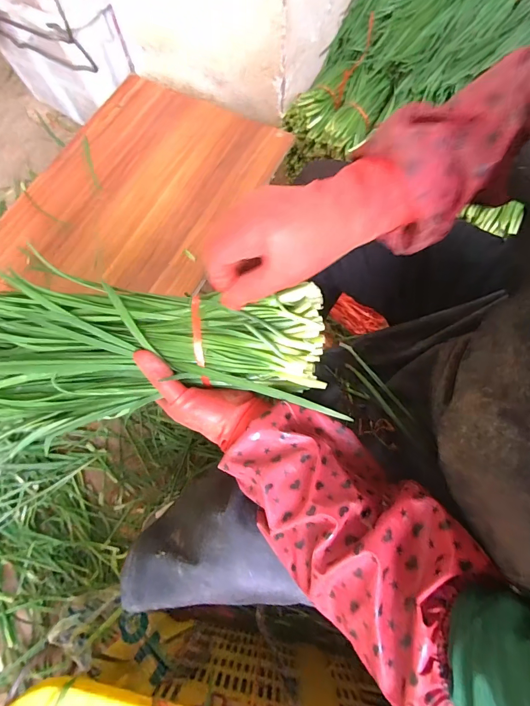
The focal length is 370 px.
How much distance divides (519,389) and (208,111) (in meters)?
0.72

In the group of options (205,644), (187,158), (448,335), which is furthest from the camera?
(187,158)

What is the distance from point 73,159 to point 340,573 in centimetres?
75.3

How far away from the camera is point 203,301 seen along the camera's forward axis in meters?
0.34

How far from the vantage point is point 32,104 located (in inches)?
42.23

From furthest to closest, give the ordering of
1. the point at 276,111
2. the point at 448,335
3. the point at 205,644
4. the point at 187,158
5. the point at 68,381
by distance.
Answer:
1. the point at 276,111
2. the point at 187,158
3. the point at 205,644
4. the point at 448,335
5. the point at 68,381

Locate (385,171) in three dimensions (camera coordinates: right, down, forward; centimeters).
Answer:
(8.3, -12.6, 24.8)

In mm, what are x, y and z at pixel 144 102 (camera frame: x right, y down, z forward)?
(-235, -490, 701)

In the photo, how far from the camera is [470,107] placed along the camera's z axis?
0.24 meters

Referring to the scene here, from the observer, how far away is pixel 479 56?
783 millimetres

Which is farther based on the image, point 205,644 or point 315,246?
point 205,644

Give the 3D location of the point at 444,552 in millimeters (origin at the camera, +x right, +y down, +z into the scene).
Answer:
(125, 138, 256)

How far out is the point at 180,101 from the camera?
696mm

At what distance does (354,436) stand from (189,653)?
0.43m

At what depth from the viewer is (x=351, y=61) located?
31.74 inches

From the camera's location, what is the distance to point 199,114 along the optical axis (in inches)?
26.96

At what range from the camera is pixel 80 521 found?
0.75 m

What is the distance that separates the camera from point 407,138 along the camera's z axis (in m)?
0.25

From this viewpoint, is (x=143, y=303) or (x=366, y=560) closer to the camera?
(x=366, y=560)

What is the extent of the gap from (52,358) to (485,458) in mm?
378

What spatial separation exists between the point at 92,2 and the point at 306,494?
1.01 m

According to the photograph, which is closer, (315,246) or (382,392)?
(315,246)

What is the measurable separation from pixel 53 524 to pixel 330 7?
1206 millimetres
